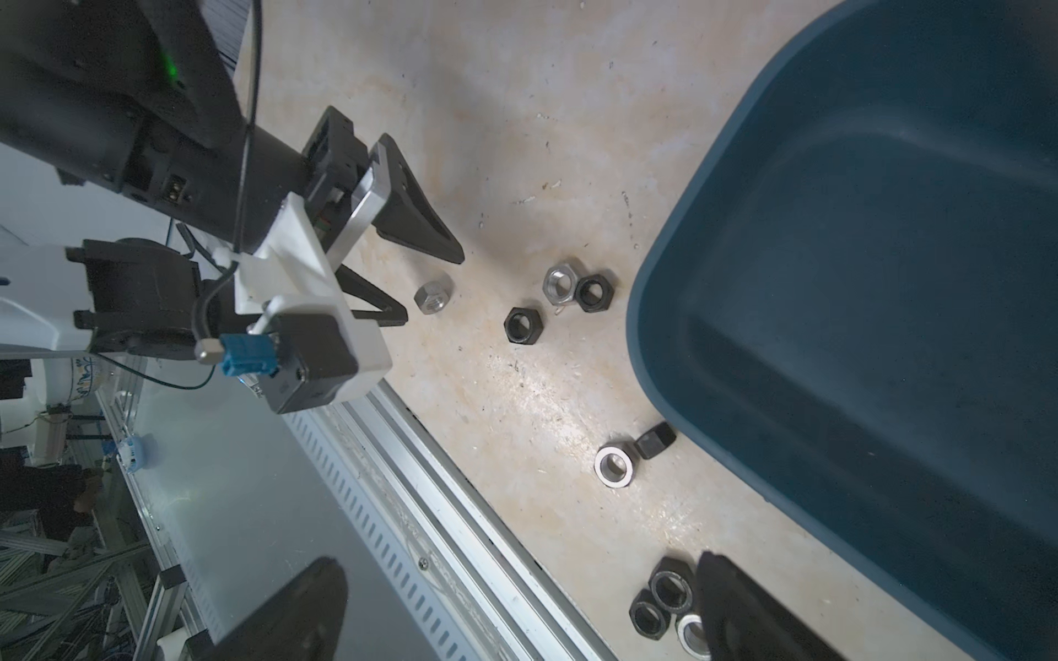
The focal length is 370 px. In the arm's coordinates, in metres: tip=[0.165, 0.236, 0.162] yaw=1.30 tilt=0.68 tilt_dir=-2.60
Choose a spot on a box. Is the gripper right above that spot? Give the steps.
Box: at (859, 286)
Going straight down, the gripper lands at: (646, 442)
Offset right in the image: about 0.095 m
Offset up in the image: about 0.080 m
Image right, in the arm's axes = (cos(yaw), sin(yaw)) = (cos(1.30), sin(1.30)) = (0.267, 0.964)
Image up, in the arm's axes = (-sin(yaw), cos(yaw)) = (-0.964, 0.267)
Move = offset right * image right + offset up * image up = 0.095 * (0.267, 0.964) + 0.080 * (-0.964, 0.267) = (-0.052, 0.113) m
New position = tip + move = (0.165, 0.236) + (-0.052, 0.113) = (0.113, 0.349) m
Distance to move = sqrt((-0.052)^2 + 0.113^2) = 0.124 m
Lined up (within 0.02 m)? 0.124 >= 0.02, so no
